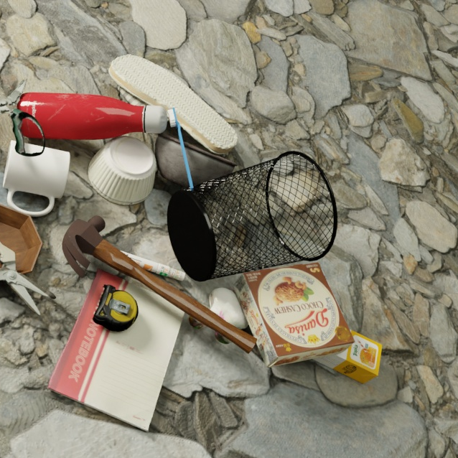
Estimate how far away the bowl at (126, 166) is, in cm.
108.9
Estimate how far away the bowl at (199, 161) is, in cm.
110.6
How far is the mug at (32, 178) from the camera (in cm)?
102.1
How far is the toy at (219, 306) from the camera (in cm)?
102.8
